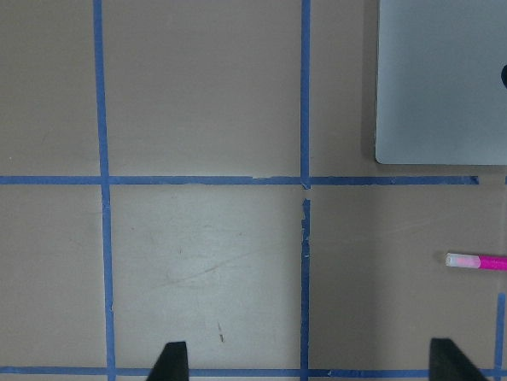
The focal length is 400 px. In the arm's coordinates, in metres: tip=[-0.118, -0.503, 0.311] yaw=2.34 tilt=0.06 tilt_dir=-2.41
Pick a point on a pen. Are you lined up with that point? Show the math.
Pen: at (499, 263)
Spot straight below the gripper: (287, 241)
Offset right in the image ~ 0.251 m
Offset up in the image ~ -0.031 m
Image right, in the arm's axes = (cos(yaw), sin(yaw)) = (cos(2.34), sin(2.34)) = (-0.696, 0.718)
Image up, in the arm's axes = (-sin(yaw), cos(yaw)) = (-0.718, -0.696)
Move = offset right * image right + offset up * image up = 0.251 * (-0.696, 0.718) + (-0.031) * (-0.718, -0.696) = (-0.152, 0.202) m
New position = tip + move = (-0.118, -0.503) + (-0.152, 0.202) = (-0.270, -0.301) m
Length of the move = sqrt((-0.152)**2 + 0.202**2) = 0.253 m
Lined up (within 0.02 m)? 0.253 >= 0.02, so no
